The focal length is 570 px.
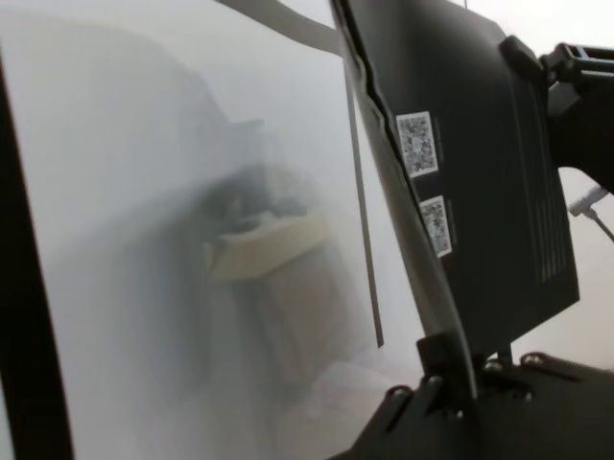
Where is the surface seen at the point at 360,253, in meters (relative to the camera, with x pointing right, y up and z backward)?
(0.030, -0.008, -0.371)

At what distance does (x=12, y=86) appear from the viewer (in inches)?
5.12

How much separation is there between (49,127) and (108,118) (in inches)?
0.87

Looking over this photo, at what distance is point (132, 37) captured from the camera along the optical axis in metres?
0.172

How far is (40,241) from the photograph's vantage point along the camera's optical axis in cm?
13.4

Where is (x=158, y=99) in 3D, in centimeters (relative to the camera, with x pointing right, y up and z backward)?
(-4.9, 4.4, -18.1)

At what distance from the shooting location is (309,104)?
0.307m

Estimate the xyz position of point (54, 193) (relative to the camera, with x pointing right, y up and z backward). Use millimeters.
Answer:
(-62, 11, -139)

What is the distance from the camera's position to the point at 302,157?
0.961 ft

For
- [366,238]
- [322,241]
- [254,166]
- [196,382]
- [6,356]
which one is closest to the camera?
[6,356]

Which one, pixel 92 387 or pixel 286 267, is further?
pixel 286 267

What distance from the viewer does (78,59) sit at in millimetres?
150

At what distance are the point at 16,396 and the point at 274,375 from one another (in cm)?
13.1

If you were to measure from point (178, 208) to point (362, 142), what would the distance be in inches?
8.95

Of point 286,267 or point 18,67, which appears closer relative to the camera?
point 18,67

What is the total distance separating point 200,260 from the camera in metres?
0.197

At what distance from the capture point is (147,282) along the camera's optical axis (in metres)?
0.169

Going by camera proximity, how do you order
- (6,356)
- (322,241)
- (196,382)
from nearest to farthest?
(6,356), (196,382), (322,241)

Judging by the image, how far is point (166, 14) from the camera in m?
0.189

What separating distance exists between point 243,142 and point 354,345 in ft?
0.534

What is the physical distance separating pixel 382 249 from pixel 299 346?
0.528ft

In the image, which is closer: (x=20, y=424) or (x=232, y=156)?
(x=20, y=424)

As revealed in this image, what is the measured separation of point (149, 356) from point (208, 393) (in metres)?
0.036
